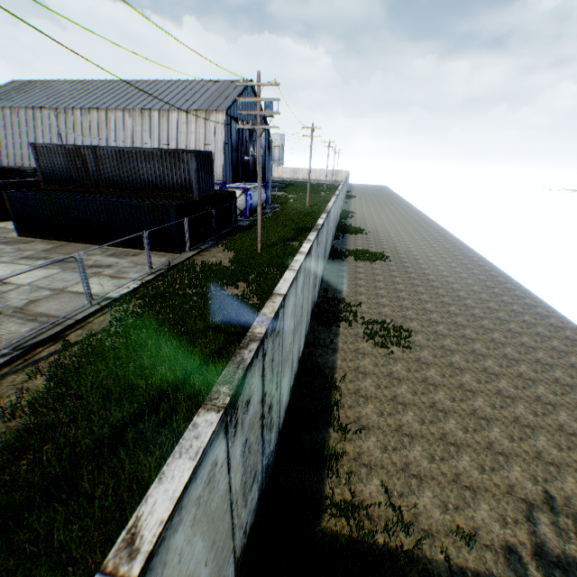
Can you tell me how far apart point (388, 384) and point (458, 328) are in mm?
5094

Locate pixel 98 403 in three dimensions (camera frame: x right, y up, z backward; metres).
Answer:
(-4.71, -2.85, -7.16)

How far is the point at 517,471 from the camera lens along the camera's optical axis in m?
6.15

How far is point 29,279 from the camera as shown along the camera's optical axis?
13602mm

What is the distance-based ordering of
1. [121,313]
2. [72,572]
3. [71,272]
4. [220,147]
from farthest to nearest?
[220,147], [71,272], [121,313], [72,572]

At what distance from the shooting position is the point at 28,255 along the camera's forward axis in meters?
16.7

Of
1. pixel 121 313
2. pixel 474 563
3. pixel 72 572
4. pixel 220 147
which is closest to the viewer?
pixel 72 572

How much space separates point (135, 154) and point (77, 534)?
20037mm

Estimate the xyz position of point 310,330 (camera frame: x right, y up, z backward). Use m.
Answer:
(0.81, -1.55, -10.64)

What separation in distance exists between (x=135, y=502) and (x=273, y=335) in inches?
156

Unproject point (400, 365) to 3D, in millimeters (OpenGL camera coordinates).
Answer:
(3596, -2469, -9242)

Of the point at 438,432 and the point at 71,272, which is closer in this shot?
the point at 438,432

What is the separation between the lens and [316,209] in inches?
1401

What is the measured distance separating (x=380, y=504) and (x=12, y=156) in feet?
224

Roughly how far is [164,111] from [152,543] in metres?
50.8

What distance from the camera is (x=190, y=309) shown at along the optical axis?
11.6 metres

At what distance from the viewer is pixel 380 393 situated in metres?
8.08

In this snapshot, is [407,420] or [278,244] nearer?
[407,420]

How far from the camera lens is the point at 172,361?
8398 millimetres

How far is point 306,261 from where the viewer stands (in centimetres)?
732

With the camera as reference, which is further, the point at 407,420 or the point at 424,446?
the point at 407,420

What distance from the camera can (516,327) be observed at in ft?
38.6

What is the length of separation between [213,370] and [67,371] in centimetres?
414
